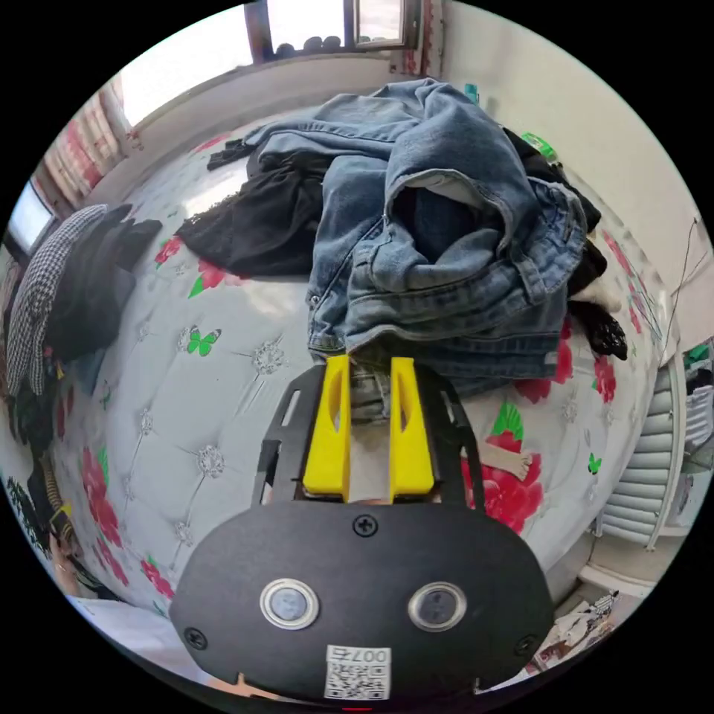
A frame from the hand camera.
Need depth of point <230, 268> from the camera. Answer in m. 0.216 m
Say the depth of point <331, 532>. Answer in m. 0.043 m
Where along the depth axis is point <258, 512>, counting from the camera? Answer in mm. 46 mm
